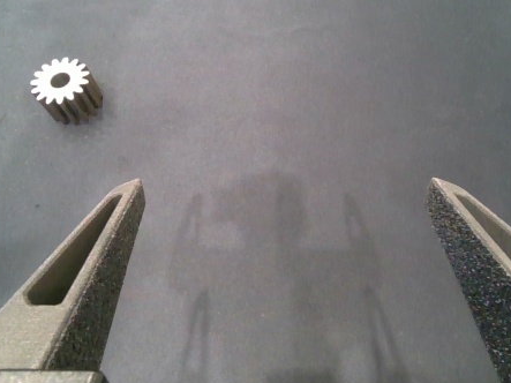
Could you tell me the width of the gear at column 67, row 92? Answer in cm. 4.0 cm
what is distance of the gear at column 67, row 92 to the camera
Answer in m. 0.263 m
